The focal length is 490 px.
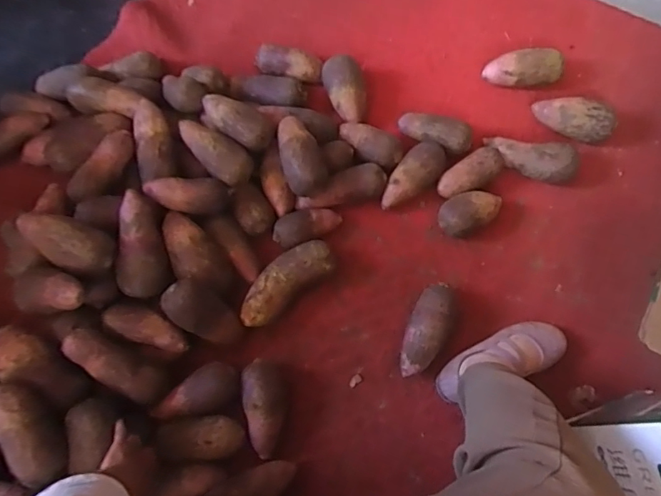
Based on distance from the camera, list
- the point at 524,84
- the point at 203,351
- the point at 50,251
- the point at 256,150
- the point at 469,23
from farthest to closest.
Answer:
the point at 469,23
the point at 524,84
the point at 256,150
the point at 203,351
the point at 50,251

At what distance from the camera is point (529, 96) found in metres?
1.046

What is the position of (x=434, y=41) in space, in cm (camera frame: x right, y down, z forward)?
(23.9, -47.0, 111.0)

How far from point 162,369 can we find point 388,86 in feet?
2.442

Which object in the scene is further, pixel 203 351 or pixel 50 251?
pixel 203 351

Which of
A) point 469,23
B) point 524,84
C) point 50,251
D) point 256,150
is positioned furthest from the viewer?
point 469,23

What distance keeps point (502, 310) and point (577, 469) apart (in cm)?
48.8

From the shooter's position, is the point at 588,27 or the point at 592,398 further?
the point at 588,27

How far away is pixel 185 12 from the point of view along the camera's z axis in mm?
1080

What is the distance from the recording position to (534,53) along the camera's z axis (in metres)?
1.005

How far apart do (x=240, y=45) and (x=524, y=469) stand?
3.176ft

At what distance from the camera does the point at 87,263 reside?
28.71 inches

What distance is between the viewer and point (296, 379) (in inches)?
32.28

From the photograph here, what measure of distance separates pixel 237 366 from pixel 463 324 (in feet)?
1.287

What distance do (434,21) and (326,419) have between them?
902 millimetres

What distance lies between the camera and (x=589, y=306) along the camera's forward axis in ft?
2.882

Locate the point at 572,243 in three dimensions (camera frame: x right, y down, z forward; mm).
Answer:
(467, -9, 929)

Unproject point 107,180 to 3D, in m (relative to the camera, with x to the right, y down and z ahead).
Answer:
(-0.360, -0.109, 0.807)

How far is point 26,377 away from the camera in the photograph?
67.1 cm

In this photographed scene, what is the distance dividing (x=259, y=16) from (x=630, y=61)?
0.833 metres

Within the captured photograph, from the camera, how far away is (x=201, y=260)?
80.9 cm

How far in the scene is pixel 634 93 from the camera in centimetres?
103.8
